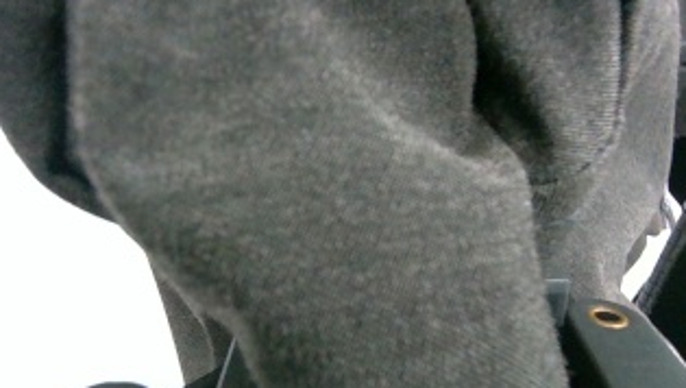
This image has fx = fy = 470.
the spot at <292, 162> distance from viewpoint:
5.9 centimetres
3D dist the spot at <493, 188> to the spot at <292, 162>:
2.7 centimetres
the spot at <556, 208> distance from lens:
7.7 centimetres
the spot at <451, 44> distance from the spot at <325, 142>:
2.5 centimetres
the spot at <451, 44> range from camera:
6.9 centimetres
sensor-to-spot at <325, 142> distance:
5.9 centimetres
